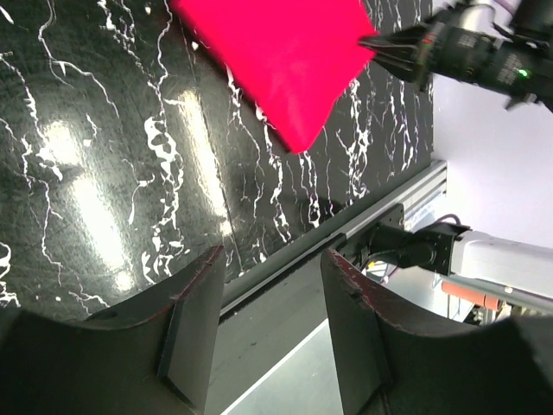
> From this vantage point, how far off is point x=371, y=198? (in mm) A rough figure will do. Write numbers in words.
five hundred eighty-seven millimetres
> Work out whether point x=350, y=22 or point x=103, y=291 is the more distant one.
point x=350, y=22
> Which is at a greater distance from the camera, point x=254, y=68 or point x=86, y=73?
point x=254, y=68
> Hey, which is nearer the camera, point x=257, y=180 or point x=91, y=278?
point x=91, y=278
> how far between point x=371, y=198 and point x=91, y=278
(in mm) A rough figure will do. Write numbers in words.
four hundred forty-six millimetres
